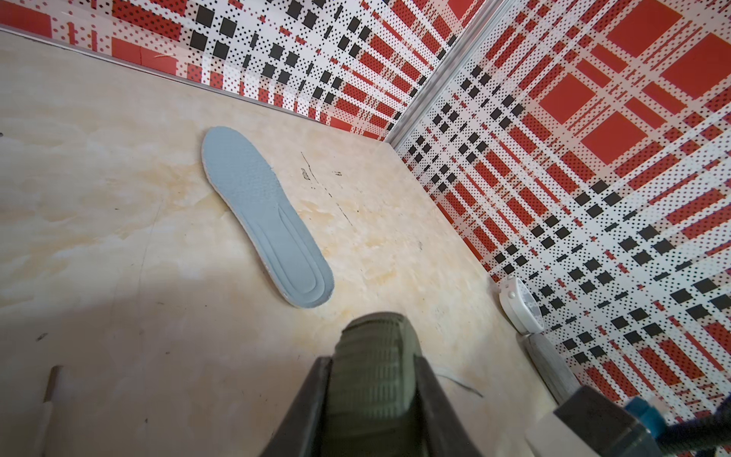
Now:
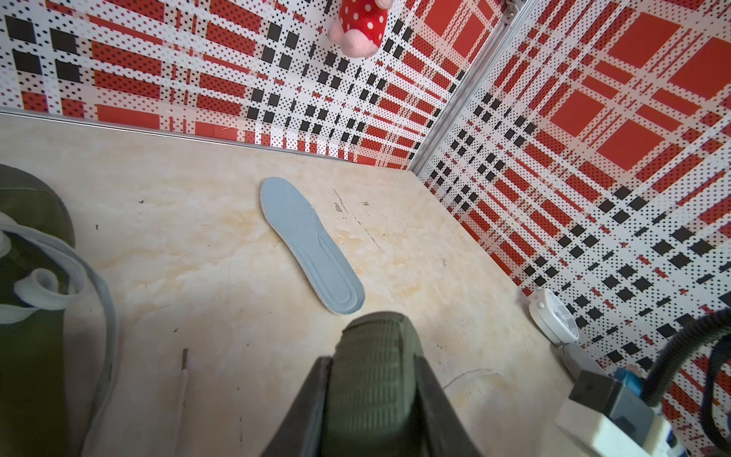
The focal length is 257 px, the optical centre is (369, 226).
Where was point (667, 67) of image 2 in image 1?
[661, 60]
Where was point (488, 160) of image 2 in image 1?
[470, 140]
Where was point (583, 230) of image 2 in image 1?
[556, 221]
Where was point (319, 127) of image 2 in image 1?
[286, 75]
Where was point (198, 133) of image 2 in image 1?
[117, 54]
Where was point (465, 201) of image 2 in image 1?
[442, 182]
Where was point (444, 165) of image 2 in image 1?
[424, 140]
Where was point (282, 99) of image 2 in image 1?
[240, 29]
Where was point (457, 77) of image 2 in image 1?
[448, 41]
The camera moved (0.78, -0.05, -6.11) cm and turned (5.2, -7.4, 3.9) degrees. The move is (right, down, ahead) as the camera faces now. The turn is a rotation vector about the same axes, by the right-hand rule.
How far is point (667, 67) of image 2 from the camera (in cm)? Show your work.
In image 1: (661, 60)
Lens distortion: small, but non-square pixels can throw off triangulation
Depth by eye ≈ 46.4 cm
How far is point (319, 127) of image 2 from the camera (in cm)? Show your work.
In image 1: (286, 75)
Lens distortion: small, but non-square pixels can throw off triangulation
Depth by eye ≈ 57.3 cm
